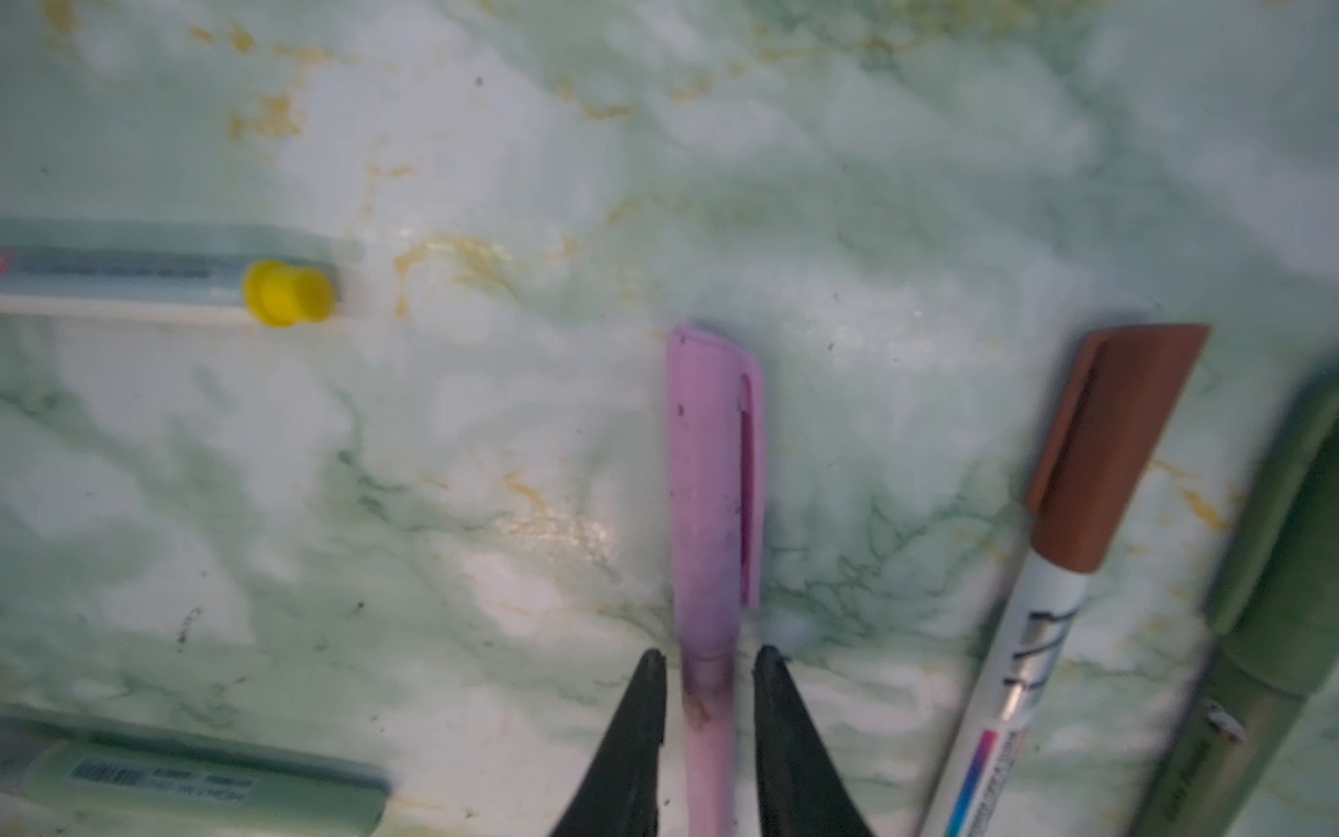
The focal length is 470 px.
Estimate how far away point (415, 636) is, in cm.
10.5
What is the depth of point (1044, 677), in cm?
8.9
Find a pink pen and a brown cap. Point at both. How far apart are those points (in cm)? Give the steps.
Pink pen: pixel (713, 472), depth ~ 8.0 cm
Brown cap: pixel (1108, 449), depth ~ 7.8 cm
Difference across the image ~ 6.6 cm
Depth difference = 8.0 - 7.8 = 0.2 cm
Distance = sqrt(difference across the image**2 + depth difference**2) = sqrt(6.6**2 + 0.2**2) = 6.6 cm
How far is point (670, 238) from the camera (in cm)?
8.0
